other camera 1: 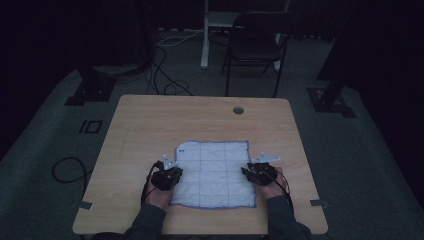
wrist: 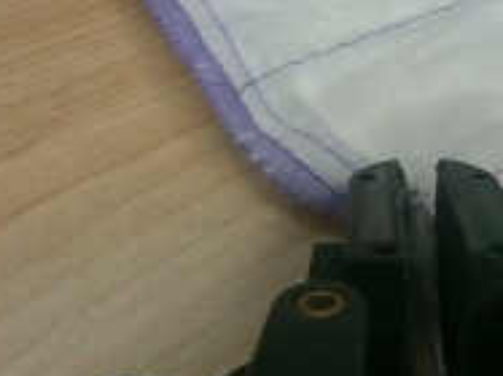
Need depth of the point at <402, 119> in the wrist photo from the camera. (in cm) About 10.8 centimeters.
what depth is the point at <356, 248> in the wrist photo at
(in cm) About 7.7 centimeters.
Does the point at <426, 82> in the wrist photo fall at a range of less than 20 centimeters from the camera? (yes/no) Yes.
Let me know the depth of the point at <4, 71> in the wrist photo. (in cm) About 13.8 centimeters.
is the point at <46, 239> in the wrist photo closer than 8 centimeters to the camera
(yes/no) No.
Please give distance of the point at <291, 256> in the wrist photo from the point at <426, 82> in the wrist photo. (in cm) About 4.4 centimeters.
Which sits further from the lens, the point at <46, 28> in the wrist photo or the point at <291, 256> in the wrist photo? The point at <46, 28> in the wrist photo.
